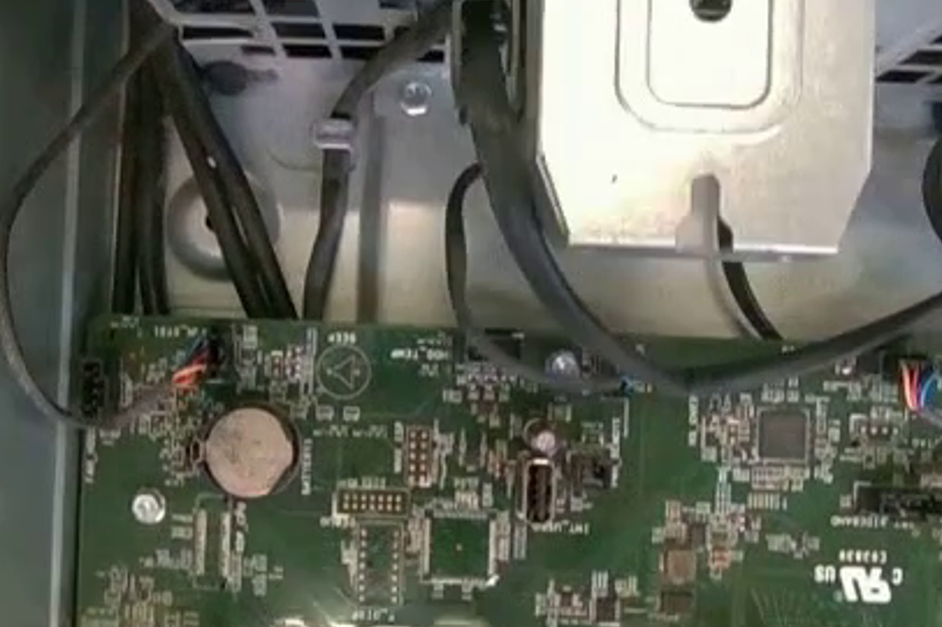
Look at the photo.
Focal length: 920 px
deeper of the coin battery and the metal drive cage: The coin battery.
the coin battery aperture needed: 2.2 cm.
